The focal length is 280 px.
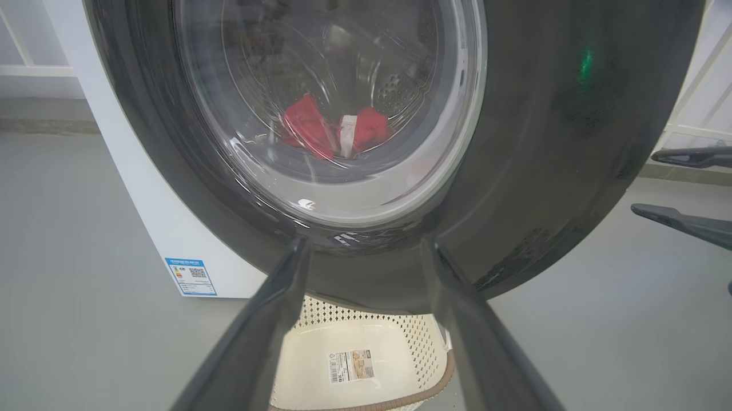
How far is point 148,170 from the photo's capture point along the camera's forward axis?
1.229 feet

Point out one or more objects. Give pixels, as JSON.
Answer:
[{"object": "glass", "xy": [337, 129]}]

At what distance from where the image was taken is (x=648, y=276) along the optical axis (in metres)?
0.760

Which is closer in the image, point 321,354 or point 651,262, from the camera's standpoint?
point 321,354

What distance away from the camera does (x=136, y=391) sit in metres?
0.438

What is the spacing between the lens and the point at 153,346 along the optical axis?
496 millimetres

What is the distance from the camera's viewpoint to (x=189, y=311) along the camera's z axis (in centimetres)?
55.6

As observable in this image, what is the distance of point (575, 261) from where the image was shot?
0.784m

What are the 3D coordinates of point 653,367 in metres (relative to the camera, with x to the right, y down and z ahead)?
(0.603, 0.306, 0.550)

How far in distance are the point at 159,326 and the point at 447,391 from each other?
555 millimetres

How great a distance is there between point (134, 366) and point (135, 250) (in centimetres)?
29.7

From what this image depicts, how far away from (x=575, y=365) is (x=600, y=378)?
5.0 cm

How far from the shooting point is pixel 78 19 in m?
0.264

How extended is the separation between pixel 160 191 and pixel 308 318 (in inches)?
13.14

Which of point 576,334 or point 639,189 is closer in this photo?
point 576,334

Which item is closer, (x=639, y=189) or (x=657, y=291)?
(x=657, y=291)

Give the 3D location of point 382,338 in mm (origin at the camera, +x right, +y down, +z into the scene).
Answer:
(31, 232, 548)

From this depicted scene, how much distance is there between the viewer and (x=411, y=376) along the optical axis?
0.490 m
